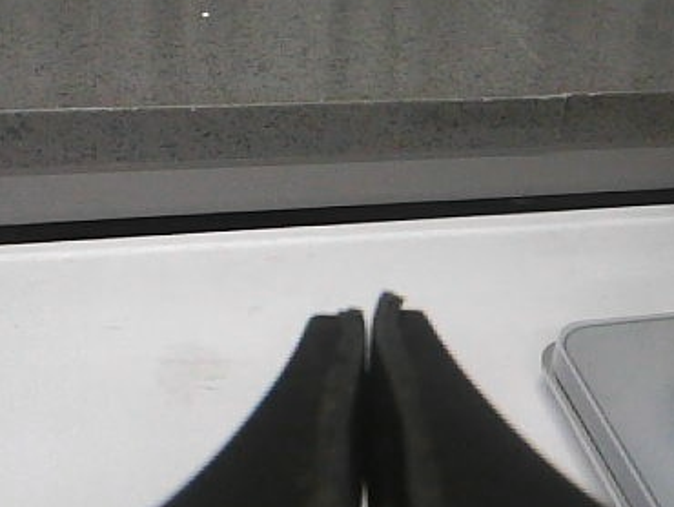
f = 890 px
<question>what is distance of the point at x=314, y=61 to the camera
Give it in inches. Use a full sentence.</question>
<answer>The camera is separated from the point at x=314, y=61 by 24.0 in.</answer>
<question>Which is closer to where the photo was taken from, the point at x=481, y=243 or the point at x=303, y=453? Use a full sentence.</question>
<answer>For the point at x=481, y=243 versus the point at x=303, y=453, closer to the camera is the point at x=303, y=453.</answer>
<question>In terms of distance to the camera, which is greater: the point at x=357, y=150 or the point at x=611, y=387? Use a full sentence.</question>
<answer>Between the point at x=357, y=150 and the point at x=611, y=387, the object deeper in the scene is the point at x=357, y=150.</answer>
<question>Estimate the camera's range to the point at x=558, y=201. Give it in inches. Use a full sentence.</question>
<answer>The point at x=558, y=201 sits 25.6 in from the camera.</answer>
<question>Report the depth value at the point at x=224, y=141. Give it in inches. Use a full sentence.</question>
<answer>Along the camera's viewing axis, the point at x=224, y=141 is 22.1 in out.</answer>
